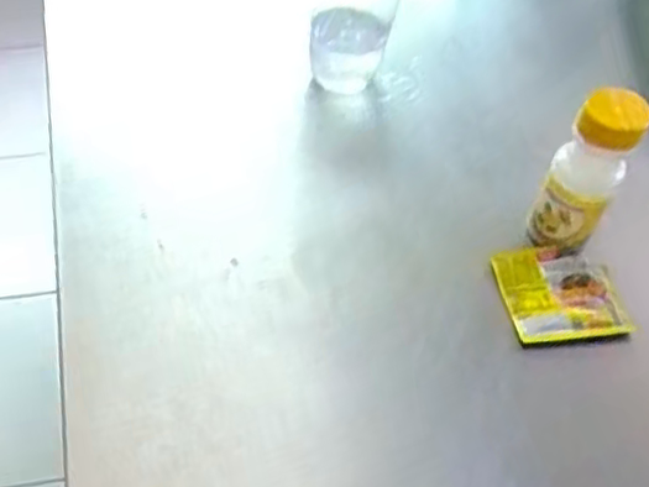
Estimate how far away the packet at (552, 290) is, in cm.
59.9
